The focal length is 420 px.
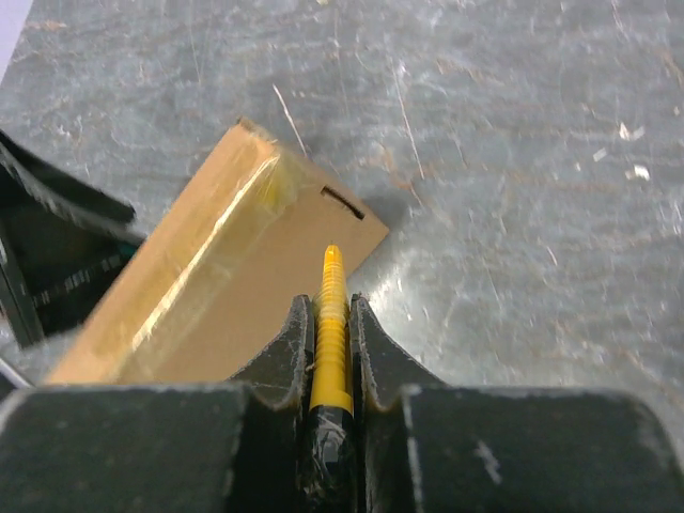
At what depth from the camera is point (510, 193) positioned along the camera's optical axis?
0.839ft

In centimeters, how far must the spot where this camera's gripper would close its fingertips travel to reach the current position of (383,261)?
13.5

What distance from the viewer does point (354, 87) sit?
0.990ft

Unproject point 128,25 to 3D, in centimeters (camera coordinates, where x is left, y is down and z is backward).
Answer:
(20.2, -22.2, -39.5)

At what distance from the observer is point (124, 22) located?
1.304 feet

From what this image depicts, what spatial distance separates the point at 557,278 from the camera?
241 mm

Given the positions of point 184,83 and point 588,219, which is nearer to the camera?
point 588,219

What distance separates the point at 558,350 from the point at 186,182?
30.0 centimetres

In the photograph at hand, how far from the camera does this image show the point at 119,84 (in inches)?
15.38

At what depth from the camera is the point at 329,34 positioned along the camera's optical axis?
1.030 ft

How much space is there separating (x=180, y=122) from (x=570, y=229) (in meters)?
0.31

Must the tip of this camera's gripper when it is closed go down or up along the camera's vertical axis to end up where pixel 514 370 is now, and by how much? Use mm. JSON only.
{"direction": "down", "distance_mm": 48}

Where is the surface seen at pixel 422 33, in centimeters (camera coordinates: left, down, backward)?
(-5.7, -15.5, -28.7)

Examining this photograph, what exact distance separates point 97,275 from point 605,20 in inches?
12.57

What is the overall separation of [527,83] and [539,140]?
0.124ft

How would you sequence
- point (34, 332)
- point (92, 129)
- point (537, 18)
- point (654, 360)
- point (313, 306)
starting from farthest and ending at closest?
1. point (92, 129)
2. point (537, 18)
3. point (654, 360)
4. point (34, 332)
5. point (313, 306)

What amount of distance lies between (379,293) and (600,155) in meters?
0.15

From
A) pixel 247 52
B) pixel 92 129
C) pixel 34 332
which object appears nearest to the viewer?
pixel 34 332

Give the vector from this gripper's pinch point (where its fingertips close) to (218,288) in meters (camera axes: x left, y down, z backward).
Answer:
(0.053, -0.004, -0.040)

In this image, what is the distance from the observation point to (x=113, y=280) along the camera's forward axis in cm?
21.3

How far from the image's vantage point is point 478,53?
0.892 feet

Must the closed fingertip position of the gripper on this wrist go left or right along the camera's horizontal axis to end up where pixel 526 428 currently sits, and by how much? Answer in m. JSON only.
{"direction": "right", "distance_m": 0.017}

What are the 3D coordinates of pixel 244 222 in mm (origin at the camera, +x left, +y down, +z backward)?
(40, -14, -173)

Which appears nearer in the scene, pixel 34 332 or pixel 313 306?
pixel 313 306

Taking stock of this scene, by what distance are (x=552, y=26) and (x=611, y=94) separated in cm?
5.8

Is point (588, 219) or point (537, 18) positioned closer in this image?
point (588, 219)

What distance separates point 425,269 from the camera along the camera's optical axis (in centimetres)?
26.9
